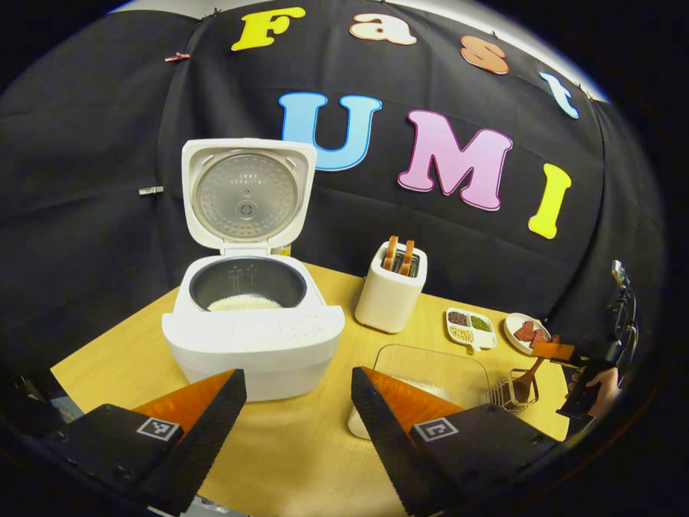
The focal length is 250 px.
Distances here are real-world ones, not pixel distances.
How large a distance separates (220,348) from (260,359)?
0.044 metres

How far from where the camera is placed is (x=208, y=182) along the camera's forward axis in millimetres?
366

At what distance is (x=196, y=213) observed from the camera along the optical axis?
38.9cm

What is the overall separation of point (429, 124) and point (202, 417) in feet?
2.737

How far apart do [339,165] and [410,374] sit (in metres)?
0.672

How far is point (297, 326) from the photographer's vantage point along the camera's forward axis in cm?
25.7

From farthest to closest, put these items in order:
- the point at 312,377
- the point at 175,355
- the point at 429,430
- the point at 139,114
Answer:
the point at 139,114
the point at 312,377
the point at 175,355
the point at 429,430

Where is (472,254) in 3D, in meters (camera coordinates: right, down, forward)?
(0.443, -0.018, 0.751)

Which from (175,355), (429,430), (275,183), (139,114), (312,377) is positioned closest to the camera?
(429,430)

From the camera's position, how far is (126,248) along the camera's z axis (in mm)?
666

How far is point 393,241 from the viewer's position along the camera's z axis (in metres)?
0.539

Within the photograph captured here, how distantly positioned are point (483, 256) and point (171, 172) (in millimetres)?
1214

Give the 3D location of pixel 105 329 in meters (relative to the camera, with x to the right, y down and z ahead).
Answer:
(-0.952, 0.334, 0.589)

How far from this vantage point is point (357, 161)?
2.304 ft

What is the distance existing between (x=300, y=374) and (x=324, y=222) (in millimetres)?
607

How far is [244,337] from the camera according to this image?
227 millimetres

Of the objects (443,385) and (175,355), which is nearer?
(175,355)

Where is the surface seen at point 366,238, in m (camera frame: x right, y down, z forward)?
(0.075, -0.074, 0.792)

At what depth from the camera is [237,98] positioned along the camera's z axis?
2.091ft

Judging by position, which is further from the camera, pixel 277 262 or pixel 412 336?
pixel 412 336

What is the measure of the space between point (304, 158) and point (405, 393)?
41.0 cm

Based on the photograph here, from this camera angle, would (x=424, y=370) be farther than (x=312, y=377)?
Yes

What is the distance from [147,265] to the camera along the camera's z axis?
789 millimetres
